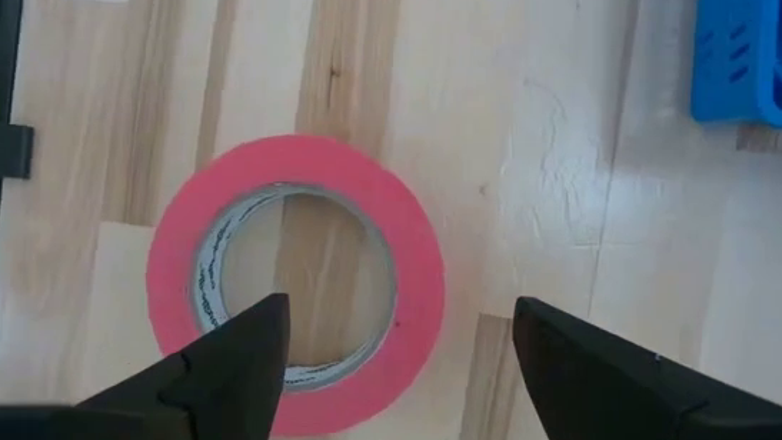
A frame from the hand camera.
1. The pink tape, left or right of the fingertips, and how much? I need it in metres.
Left: 0.027 m
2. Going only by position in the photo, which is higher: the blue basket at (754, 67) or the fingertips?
The blue basket at (754, 67)
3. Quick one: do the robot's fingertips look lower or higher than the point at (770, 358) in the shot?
Higher
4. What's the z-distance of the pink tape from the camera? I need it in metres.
0.172 m
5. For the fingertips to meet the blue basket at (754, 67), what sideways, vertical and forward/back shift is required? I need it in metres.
Right: 0.100 m, up: 0.055 m, forward: 0.043 m
